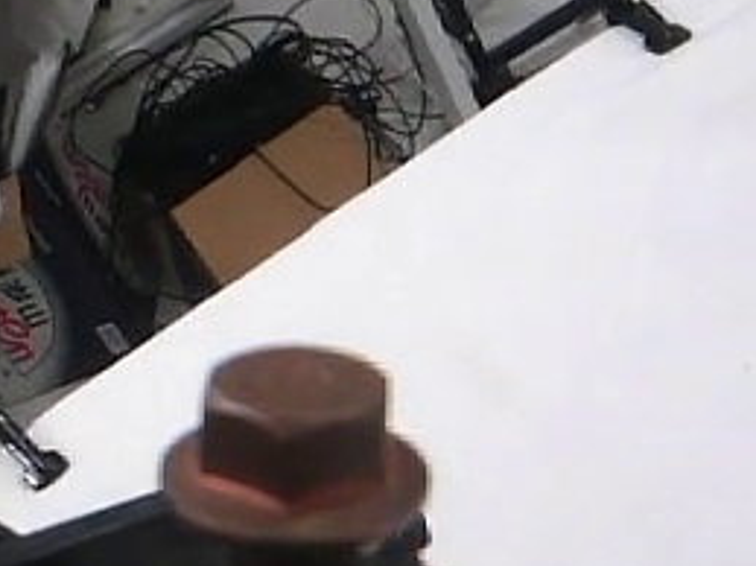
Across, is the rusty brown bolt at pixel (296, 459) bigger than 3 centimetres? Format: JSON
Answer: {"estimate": false}
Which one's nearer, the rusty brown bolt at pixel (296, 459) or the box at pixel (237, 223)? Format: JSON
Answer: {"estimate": "rusty brown bolt"}
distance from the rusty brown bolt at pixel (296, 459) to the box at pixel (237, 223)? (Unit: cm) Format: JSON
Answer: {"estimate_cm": 188.9}
